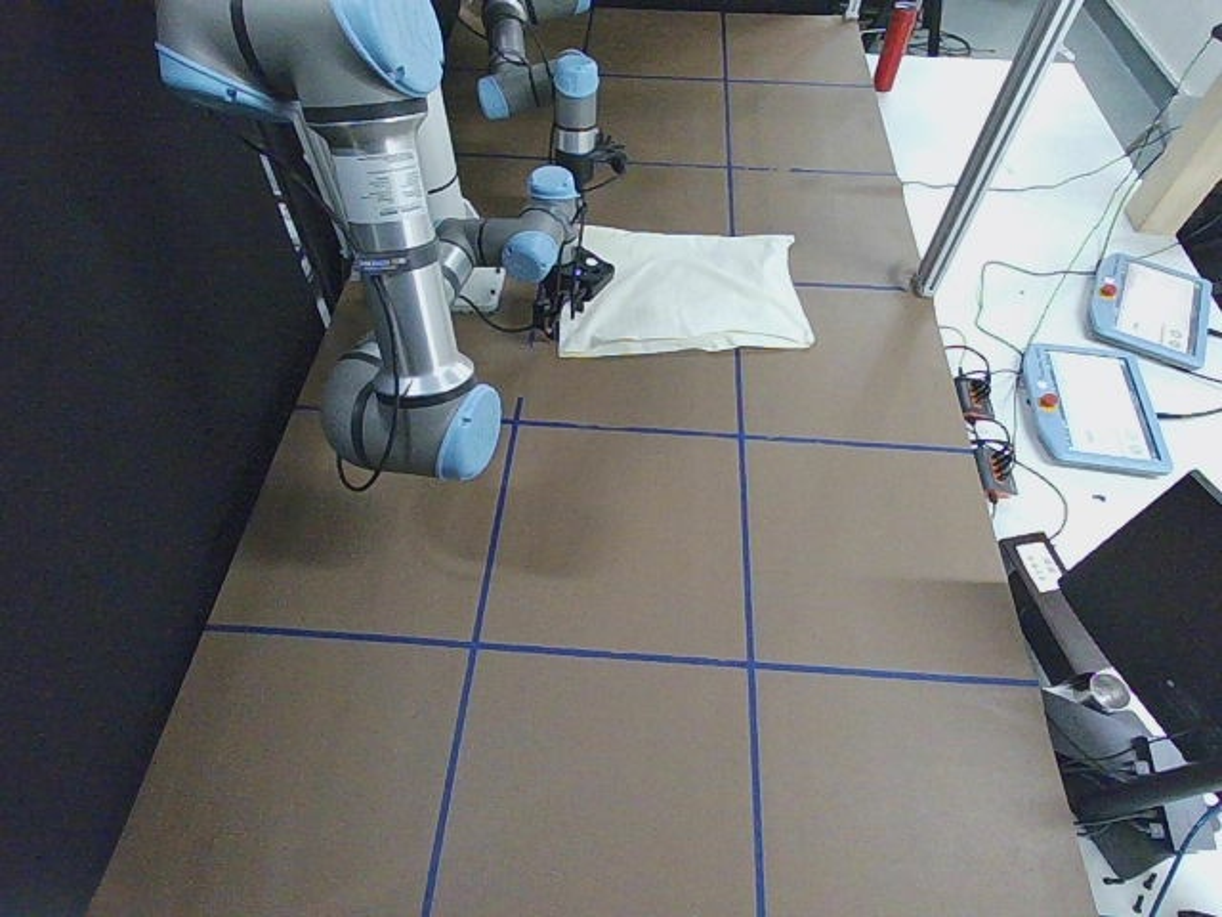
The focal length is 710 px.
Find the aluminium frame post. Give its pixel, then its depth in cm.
(1011, 115), 111.5 cm
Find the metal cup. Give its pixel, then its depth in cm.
(1110, 692), 106.0 cm
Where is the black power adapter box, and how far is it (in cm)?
(1060, 644), 106.7 cm
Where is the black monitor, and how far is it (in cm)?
(1150, 598), 87.0 cm
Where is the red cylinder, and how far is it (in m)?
(898, 41), 1.975 m
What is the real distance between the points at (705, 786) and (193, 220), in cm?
104.2
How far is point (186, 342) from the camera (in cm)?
101.0
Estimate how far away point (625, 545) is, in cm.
111.1
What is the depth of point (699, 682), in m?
0.991
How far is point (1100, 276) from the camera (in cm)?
157.5
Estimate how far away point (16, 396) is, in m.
0.728
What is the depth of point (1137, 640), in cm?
90.5
